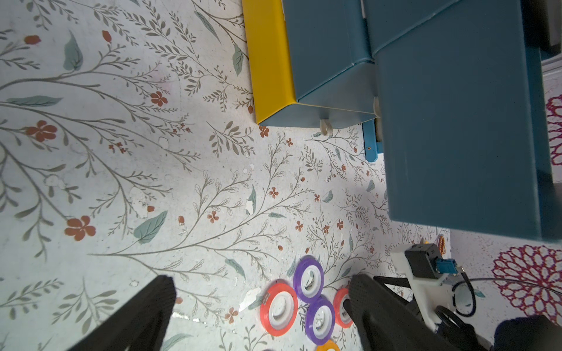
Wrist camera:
In the left-right direction, the purple-rimmed tape roll at (307,279) is displaced from the claw by 2.2 in to the right.
Measured at the fingertips, my distance to the red tape roll at (278,316) is 7.6 in.
The remaining forward travel before the fingers are even with the purple-rimmed tape roll at (307,279) is 4.8 in.
